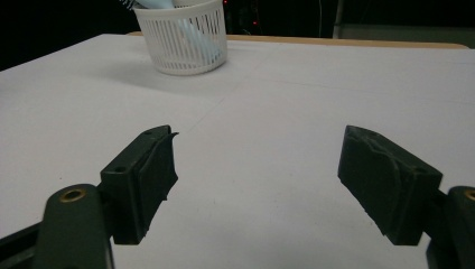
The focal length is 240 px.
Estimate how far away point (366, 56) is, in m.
0.345
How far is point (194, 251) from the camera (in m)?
0.150
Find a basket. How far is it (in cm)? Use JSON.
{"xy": [184, 30], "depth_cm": 31.6}
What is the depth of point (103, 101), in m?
0.326
